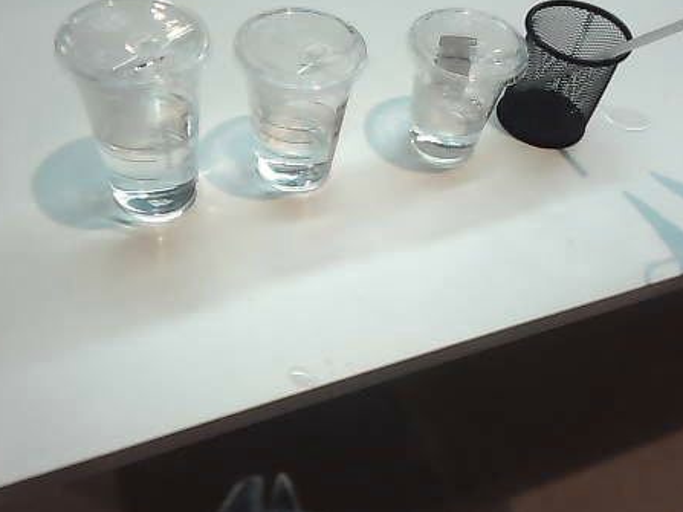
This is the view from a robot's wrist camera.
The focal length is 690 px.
Could you check which is nearer to the camera, the surface at (361, 20) or the surface at (572, 155)?
A: the surface at (361, 20)
B: the surface at (572, 155)
=> B
what is distance of the surface at (263, 144) to the camera
A: 106 cm
B: 54 cm
=> B
Quick one: the surface at (119, 307) or the surface at (488, 463), which is farther out from the camera?
A: the surface at (119, 307)
B: the surface at (488, 463)
=> B
Find the real distance, not the image one, between the surface at (119, 307) and the surface at (263, 144).
A: 16 cm
B: 24 cm
=> A
depth from camera for the surface at (5, 141)
A: 57 cm
B: 40 cm
C: 27 cm
=> A
From where this photo was taken, how far away is the surface at (64, 376)?
A: 93 cm
B: 45 cm
=> B
